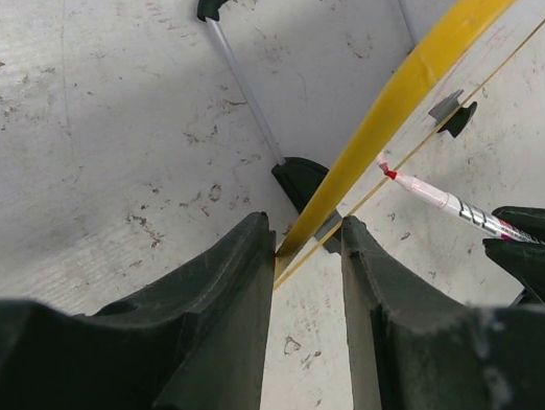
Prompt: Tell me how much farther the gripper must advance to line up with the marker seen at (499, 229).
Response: approx. 4.2 centimetres

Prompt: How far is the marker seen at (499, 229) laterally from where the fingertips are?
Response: right: 9.6 centimetres

